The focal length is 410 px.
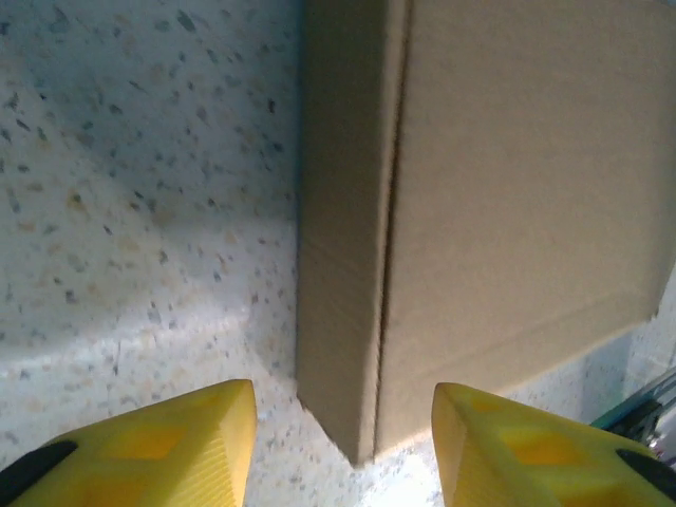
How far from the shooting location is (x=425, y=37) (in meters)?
0.091

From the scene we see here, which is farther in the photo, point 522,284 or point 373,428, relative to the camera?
point 522,284

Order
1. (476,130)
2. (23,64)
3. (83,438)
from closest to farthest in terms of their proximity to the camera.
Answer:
(83,438), (23,64), (476,130)

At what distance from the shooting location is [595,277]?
170 millimetres

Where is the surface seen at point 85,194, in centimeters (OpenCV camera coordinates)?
(-6.2, -1.4, 10.0)

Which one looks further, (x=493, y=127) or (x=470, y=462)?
(x=493, y=127)

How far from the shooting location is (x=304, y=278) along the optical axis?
0.136 m

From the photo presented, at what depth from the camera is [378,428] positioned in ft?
0.394

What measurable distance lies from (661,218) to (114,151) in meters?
0.228

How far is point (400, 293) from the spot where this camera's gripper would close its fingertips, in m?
0.032

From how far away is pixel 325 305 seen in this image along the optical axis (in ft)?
0.412

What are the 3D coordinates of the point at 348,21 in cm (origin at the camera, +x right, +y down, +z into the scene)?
(0.2, -5.4, 9.6)

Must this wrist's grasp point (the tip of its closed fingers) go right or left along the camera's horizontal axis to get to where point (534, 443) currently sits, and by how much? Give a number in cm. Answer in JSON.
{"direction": "right", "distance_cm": 3.3}

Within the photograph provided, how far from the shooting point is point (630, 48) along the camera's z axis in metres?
0.139

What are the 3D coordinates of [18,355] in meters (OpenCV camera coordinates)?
(-0.080, 0.026, 0.102)

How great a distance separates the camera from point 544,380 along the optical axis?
0.872 feet

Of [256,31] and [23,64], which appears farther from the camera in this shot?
[256,31]

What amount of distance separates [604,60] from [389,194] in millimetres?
96

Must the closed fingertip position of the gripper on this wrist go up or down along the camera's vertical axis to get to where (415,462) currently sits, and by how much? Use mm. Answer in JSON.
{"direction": "down", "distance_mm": 75}

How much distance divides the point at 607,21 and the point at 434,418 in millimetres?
132

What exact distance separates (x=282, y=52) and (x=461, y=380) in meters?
0.116

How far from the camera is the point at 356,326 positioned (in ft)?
0.369

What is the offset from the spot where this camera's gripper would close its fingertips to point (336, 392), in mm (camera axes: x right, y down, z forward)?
(-2, 9, 34)

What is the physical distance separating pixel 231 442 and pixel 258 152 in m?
0.078

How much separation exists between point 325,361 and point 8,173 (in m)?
0.096

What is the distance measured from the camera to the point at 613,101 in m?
0.142

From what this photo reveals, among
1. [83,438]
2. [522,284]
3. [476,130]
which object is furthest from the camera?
[522,284]
